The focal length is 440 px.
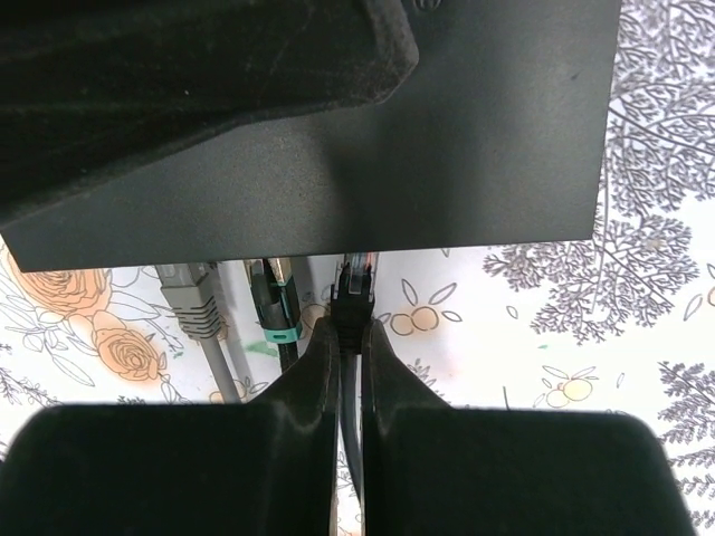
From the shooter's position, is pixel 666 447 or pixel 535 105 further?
pixel 666 447

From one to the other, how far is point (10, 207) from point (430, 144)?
7.8 centimetres

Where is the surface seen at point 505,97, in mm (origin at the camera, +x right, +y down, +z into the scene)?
(32, -38, 94)

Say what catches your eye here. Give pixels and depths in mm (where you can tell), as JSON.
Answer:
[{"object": "grey plug", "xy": [189, 296], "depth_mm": 136}, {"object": "black cable", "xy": [354, 324]}, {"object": "green-collared plug", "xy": [275, 307], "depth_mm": 135}]

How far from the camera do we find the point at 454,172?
0.335ft

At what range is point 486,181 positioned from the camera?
0.336 ft

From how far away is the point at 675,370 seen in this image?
0.145 m

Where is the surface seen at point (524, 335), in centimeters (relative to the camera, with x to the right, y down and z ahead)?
(5.6, 2.1, 14.7)

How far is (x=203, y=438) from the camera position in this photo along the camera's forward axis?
0.032 metres

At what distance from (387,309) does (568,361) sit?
0.211ft

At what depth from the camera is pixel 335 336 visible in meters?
0.123

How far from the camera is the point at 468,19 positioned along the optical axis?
8.7 centimetres

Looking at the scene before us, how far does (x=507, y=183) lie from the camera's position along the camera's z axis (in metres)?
0.102

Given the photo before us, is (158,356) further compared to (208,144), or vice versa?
(158,356)

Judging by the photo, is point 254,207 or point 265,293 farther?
point 265,293

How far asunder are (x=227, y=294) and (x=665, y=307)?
0.143 m

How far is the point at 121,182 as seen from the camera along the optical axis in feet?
0.366

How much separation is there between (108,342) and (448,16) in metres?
0.165
